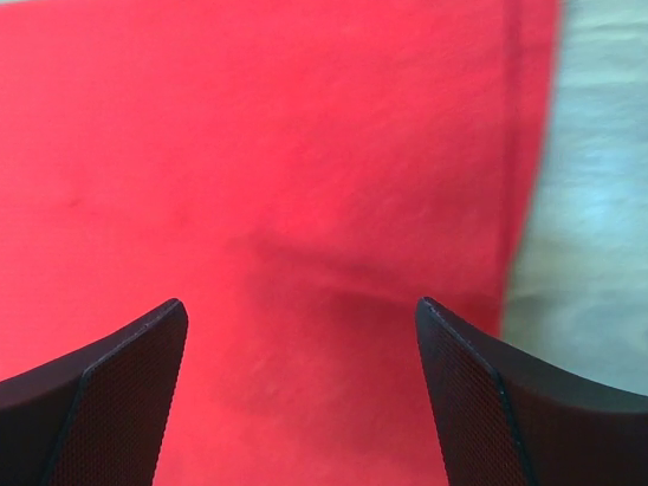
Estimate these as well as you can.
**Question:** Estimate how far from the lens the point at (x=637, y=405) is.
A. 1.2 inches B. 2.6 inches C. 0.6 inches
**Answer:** B.

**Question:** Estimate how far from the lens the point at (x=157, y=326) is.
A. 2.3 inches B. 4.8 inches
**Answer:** B.

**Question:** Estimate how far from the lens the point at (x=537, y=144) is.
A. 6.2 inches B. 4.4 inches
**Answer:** A.

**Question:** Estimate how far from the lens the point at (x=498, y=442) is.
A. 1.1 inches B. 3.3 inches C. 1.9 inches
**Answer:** B.

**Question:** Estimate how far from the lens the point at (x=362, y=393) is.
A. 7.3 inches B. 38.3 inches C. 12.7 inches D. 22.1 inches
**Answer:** A.

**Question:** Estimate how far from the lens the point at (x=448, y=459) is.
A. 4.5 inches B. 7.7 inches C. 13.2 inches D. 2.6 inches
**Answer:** A.

